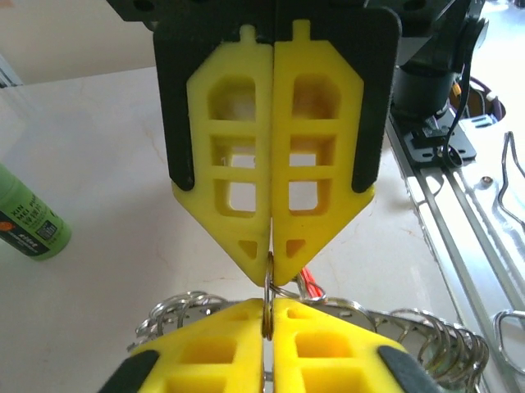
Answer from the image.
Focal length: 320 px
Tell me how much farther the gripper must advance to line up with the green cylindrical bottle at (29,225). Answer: 198 millimetres
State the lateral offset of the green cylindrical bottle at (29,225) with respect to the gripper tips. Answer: 231 millimetres to the left
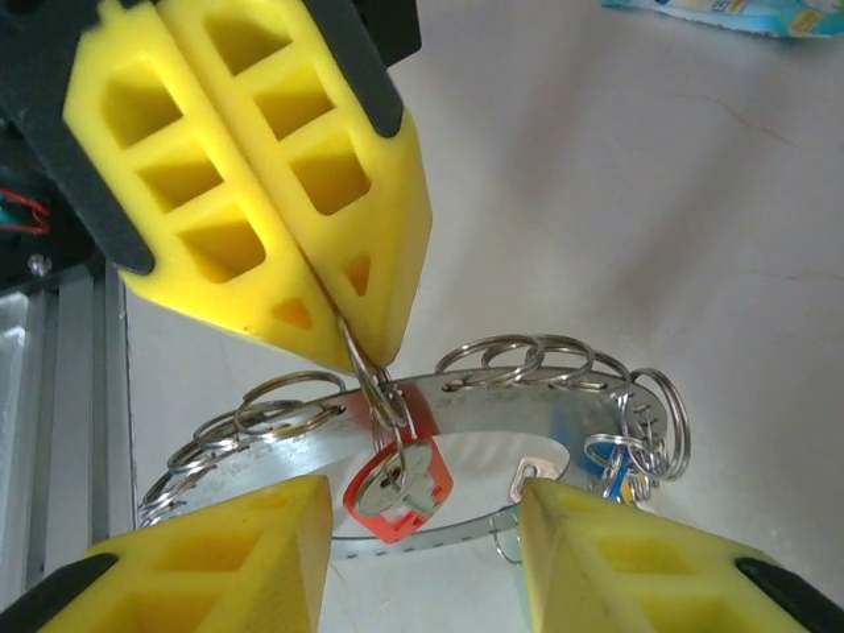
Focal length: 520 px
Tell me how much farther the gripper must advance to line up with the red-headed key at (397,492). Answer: 21 millimetres
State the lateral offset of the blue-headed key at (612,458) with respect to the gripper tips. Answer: 48 millimetres to the right
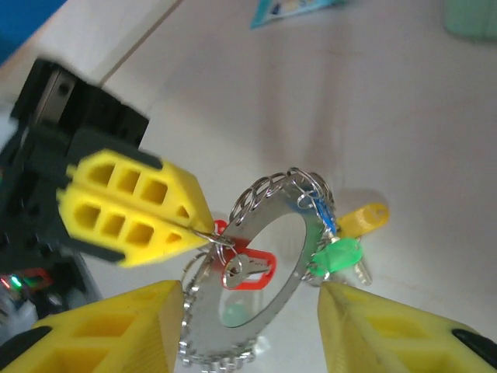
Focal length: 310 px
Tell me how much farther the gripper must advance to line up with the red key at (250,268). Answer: 60 millimetres
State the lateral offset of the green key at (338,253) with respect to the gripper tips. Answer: 69 millimetres to the right
